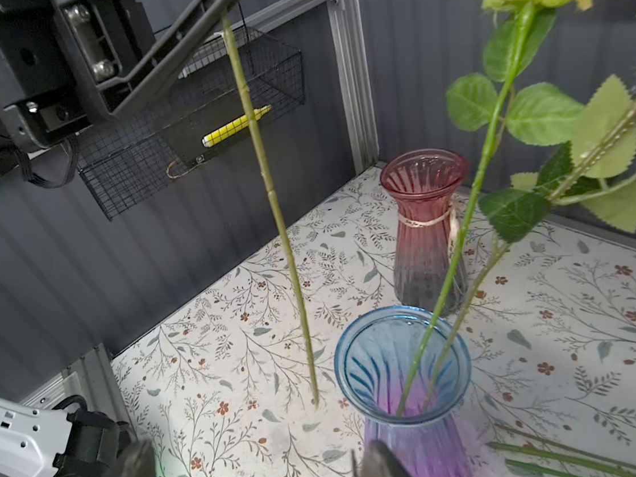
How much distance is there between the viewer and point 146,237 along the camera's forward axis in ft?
2.291

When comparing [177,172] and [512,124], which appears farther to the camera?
[177,172]

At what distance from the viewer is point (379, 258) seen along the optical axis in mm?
716

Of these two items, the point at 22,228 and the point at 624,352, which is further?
the point at 22,228

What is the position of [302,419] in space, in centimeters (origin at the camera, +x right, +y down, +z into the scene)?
(-2.5, 23.1, 52.1)

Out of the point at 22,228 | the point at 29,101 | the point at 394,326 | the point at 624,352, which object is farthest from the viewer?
the point at 22,228

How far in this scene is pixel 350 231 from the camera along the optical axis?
31.16 inches

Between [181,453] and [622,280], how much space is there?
646 mm

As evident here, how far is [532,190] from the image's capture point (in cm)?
24.6

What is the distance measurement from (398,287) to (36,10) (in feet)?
1.775

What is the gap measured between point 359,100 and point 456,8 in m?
0.279

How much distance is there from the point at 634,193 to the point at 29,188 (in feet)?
2.288

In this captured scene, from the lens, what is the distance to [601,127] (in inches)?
9.00

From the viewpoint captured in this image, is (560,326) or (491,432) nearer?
(491,432)

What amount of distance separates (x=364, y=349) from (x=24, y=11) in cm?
31.4

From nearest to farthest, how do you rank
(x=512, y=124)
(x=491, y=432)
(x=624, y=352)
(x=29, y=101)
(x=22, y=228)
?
1. (x=29, y=101)
2. (x=512, y=124)
3. (x=491, y=432)
4. (x=624, y=352)
5. (x=22, y=228)

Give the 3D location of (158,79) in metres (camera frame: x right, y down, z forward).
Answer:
(-0.071, -0.065, 0.160)

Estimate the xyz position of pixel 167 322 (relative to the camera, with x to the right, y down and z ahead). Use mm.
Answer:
(-297, 154, 710)

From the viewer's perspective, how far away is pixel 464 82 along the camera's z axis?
11.70 inches

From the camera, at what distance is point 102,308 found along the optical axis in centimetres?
68.7

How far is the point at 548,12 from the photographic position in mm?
243

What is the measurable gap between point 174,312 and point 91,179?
33.4 centimetres

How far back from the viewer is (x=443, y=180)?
1.737 ft
